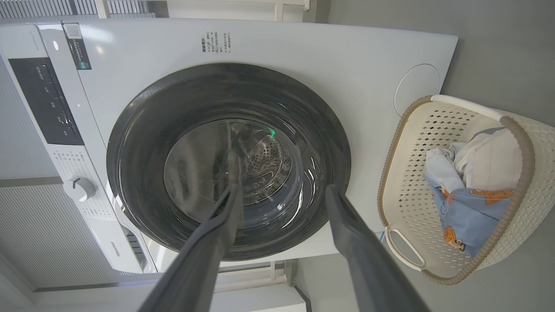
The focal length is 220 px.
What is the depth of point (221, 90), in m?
0.334
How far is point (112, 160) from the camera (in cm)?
35.4
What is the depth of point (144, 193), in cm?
40.6
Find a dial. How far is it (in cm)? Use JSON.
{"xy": [79, 189], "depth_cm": 40.5}
